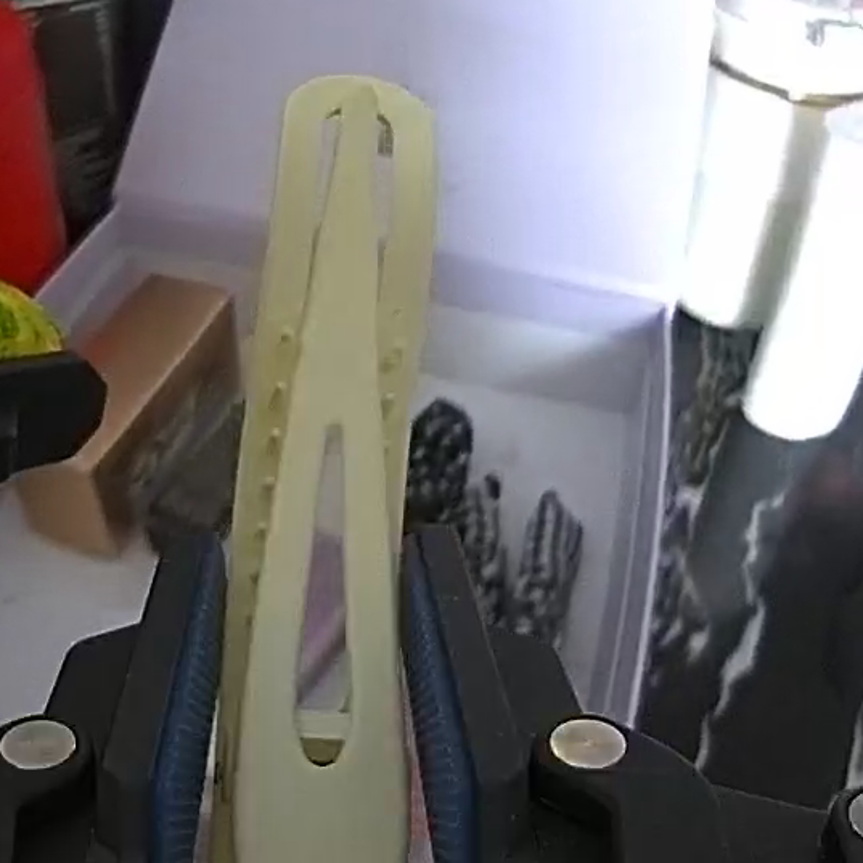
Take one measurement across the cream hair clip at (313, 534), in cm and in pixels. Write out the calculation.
Actual size ≈ 2.0 cm
Edge pixels: (231, 528), (401, 542)
Size in the image = √((401 - 231)² + (542 - 528)²) = 171 px
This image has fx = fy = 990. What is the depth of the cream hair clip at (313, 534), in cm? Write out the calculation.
Depth = focal length · actual size / size in the image = 990 · 2.0 / 171 = 11.6 cm
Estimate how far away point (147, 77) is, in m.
0.426
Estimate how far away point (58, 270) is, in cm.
36.7
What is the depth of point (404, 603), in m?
0.103
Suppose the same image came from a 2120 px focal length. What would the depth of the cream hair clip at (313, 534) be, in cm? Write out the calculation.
Depth = focal length · actual size / size in the image = 2120 · 2.0 / 171 = 24.8 cm
